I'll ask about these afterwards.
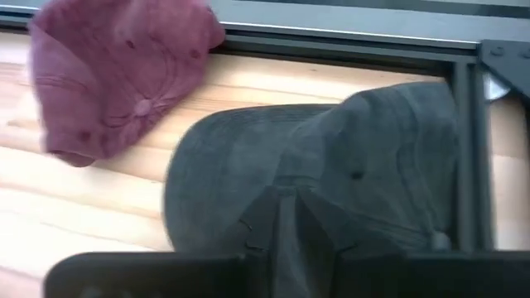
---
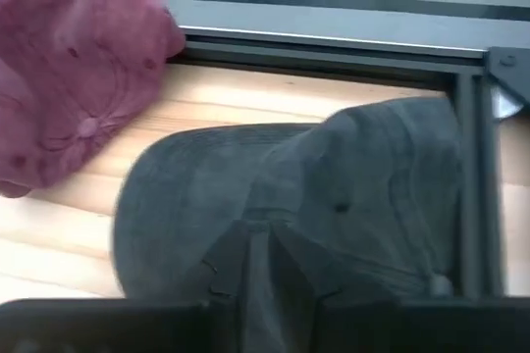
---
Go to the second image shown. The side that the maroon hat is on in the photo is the left.
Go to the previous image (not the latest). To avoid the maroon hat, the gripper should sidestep right.
